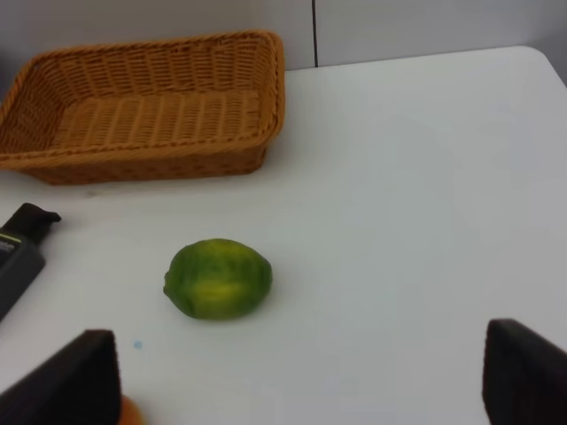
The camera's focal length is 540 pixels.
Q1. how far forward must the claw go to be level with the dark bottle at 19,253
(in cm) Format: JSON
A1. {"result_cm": 31.8}

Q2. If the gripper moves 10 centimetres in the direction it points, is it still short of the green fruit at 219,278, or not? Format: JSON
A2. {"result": true}

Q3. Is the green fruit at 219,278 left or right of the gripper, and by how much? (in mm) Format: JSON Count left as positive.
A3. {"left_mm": 44}

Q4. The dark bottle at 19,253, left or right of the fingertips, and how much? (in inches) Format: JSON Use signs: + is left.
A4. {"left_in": 8.6}

